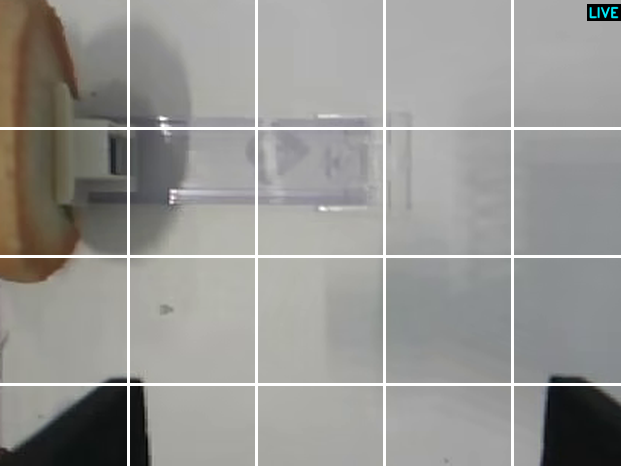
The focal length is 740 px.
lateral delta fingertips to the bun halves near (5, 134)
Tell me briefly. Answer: Close to 9.1 cm to the left.
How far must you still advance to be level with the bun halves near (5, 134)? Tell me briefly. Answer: Roughly 9.7 cm ahead of the tips.
